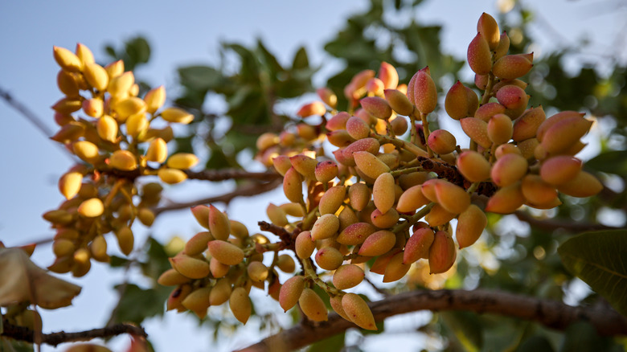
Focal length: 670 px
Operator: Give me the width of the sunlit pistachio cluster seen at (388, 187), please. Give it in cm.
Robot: About 10.0 cm
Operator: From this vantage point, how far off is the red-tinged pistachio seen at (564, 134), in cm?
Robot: About 27.8 cm
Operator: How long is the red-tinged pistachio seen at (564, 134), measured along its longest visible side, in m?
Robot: About 0.023 m
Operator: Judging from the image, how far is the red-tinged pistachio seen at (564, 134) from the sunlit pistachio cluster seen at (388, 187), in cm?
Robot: About 7.9 cm
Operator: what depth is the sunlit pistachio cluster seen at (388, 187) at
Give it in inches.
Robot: About 12.0 in
